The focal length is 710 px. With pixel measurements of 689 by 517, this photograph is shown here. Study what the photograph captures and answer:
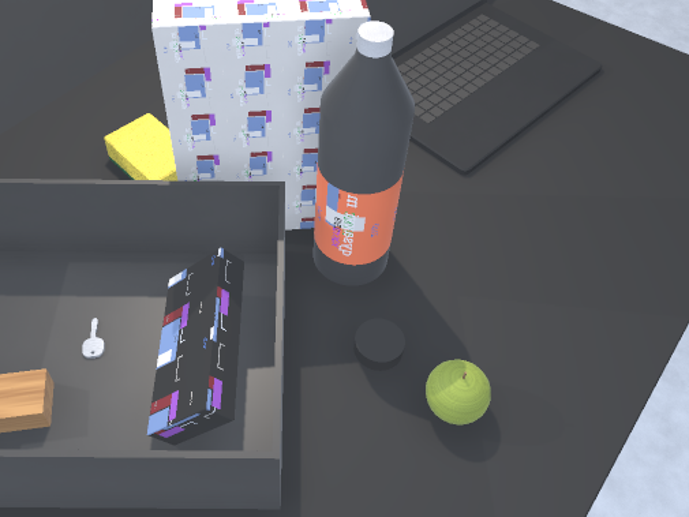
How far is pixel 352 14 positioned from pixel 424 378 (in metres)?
0.372

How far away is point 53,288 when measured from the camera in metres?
0.783

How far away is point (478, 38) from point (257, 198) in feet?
1.749

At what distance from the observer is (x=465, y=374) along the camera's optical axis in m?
0.682

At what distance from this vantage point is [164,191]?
2.431ft

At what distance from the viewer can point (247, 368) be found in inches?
29.14

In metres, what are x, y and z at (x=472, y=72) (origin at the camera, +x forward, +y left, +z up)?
(1.047, -0.187, 0.273)

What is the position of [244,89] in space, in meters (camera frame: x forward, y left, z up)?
(0.680, 0.097, 0.165)

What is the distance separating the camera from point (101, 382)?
2.358 ft

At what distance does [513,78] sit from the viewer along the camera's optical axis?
3.429 ft

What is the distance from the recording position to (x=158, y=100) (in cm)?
99.0

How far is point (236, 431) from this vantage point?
698 millimetres

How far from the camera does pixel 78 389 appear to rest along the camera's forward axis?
0.712 meters

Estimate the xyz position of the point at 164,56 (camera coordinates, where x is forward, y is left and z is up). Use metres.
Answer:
(0.636, 0.165, 0.185)

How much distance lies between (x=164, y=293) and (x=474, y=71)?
1.857ft
